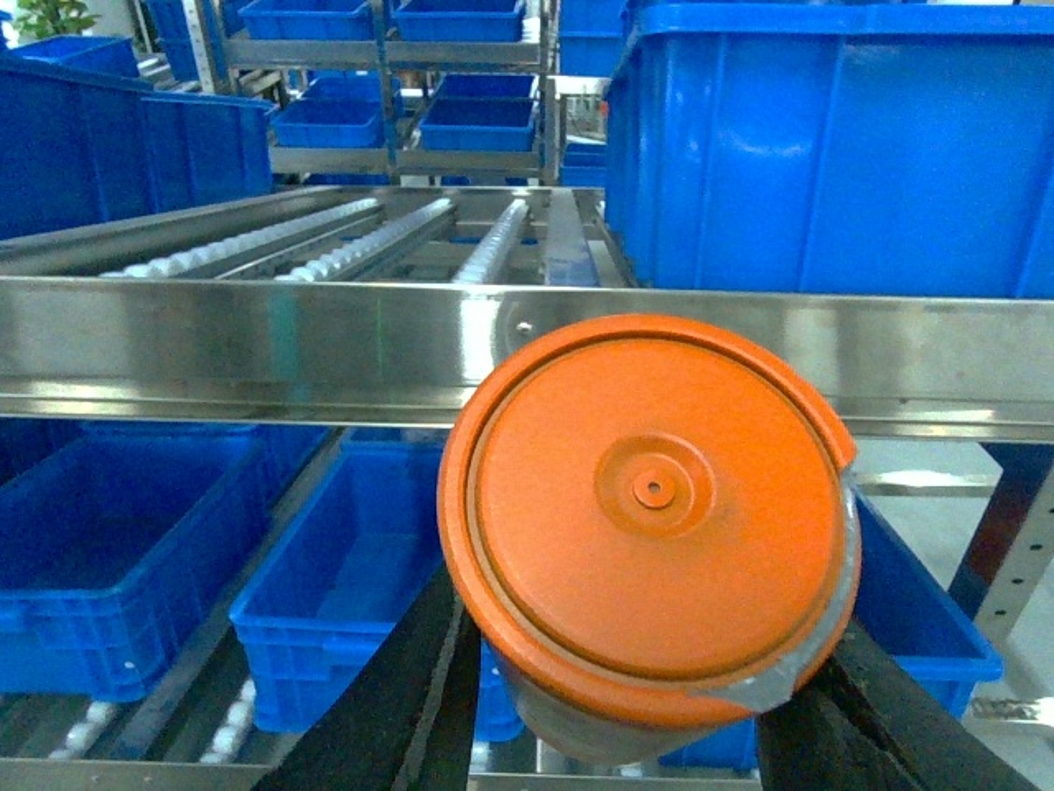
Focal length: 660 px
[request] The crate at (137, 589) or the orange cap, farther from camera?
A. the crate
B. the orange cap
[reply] A. the crate
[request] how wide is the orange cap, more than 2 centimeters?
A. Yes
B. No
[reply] A. Yes
